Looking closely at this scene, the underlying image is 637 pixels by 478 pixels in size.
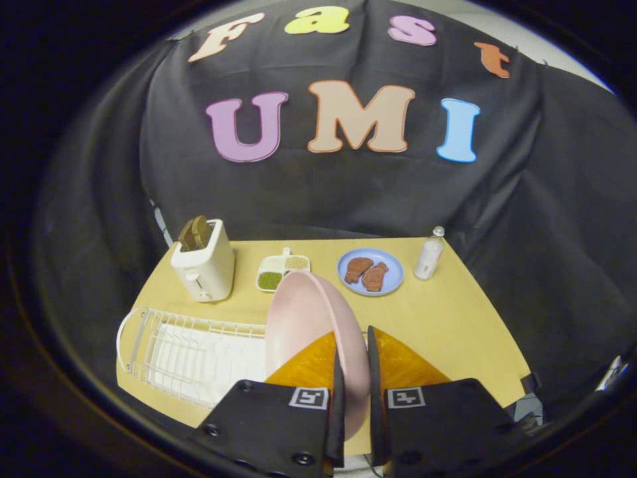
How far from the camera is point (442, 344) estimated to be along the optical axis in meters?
0.39

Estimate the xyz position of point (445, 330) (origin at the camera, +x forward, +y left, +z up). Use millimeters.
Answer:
(423, -303, -261)

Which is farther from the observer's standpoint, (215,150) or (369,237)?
(369,237)

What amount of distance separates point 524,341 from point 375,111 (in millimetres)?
1304

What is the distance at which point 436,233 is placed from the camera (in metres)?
0.50

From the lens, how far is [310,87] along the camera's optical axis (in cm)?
55.1

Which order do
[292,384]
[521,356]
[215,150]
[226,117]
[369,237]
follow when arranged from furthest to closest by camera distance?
[369,237] > [215,150] > [226,117] > [521,356] > [292,384]

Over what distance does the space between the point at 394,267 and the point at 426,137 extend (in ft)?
1.75

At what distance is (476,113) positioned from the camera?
20.14 inches

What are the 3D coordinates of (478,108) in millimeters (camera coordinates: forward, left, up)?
(496, -549, 583)

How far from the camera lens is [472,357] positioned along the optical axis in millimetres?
338

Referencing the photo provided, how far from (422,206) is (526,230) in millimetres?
528

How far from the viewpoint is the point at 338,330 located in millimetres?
110

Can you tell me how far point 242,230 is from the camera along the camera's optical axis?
2.959 feet

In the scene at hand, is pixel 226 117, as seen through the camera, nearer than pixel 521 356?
No

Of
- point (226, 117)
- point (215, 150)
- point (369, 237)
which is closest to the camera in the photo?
point (226, 117)

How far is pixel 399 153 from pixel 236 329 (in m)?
0.79

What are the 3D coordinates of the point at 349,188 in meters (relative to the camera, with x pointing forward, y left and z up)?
(0.767, -0.107, 0.213)

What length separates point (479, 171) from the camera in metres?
0.62

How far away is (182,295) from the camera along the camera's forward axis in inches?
22.17

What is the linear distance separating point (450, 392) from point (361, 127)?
767mm

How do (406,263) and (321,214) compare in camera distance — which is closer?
(406,263)

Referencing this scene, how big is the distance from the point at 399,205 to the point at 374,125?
0.36m
